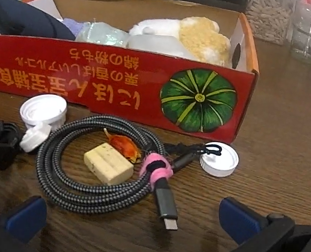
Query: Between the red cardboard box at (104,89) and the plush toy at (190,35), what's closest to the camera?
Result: the red cardboard box
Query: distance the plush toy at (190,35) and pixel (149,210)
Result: ~21.8 cm
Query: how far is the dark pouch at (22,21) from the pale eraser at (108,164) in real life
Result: ~16.7 cm
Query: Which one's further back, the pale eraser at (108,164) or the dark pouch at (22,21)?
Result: the dark pouch
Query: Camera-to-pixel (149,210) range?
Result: ~16.6 cm
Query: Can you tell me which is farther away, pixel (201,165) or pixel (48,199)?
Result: pixel (201,165)
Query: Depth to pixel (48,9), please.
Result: ~39.7 cm
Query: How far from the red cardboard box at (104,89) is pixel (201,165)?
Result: ~10.1 cm
